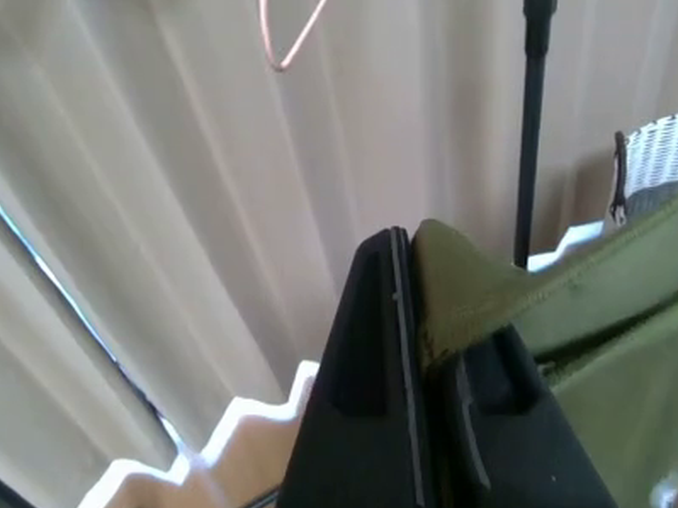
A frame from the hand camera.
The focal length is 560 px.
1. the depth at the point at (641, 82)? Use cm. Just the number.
112.5
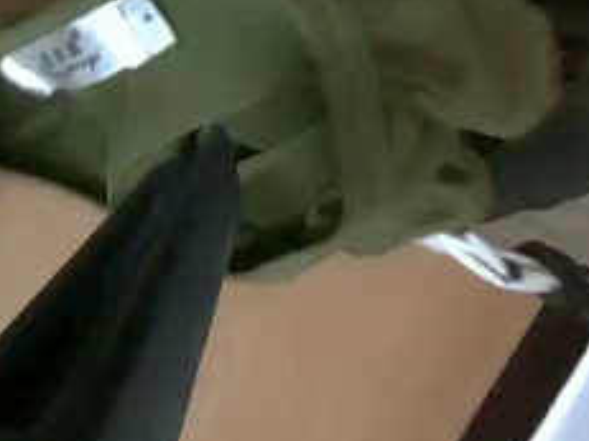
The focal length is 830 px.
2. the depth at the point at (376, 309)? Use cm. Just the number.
78.0
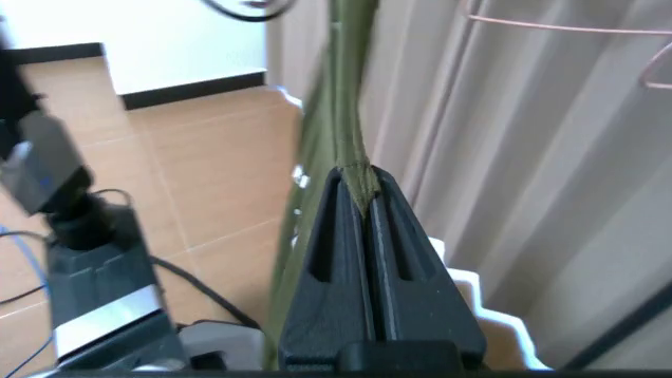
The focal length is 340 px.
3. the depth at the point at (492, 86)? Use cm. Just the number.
82.8
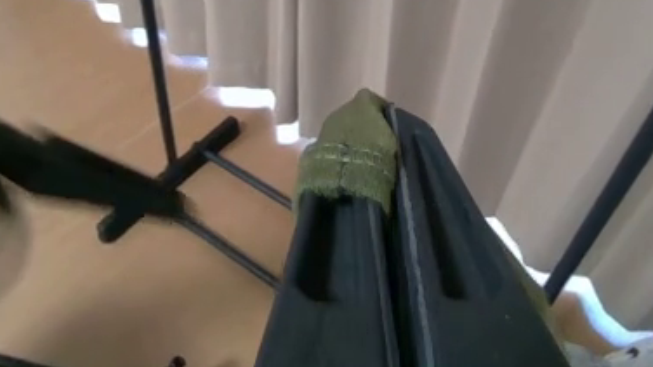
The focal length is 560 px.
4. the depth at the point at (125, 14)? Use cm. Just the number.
133.9
